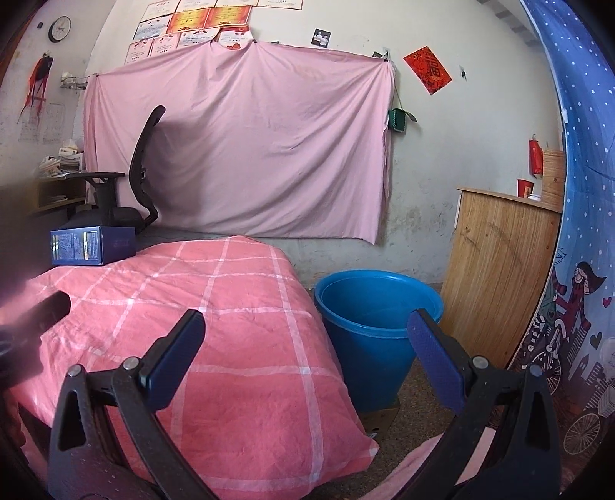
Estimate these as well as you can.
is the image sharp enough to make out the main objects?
Yes, mostly sharp, darker at the edges

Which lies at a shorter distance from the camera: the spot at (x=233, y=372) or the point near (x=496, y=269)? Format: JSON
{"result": "spot at (x=233, y=372)"}

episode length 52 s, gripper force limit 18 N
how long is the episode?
52 s

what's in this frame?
A wide-angle view of a room with a bed under a checked cover, a plastic tub, a wooden cabinet, an office chair and cloth hung on the wall, with gripper fingers in the foreground.

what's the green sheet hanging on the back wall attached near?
The sheet is pink, not green, and its top edge hangs just below the row of certificates.

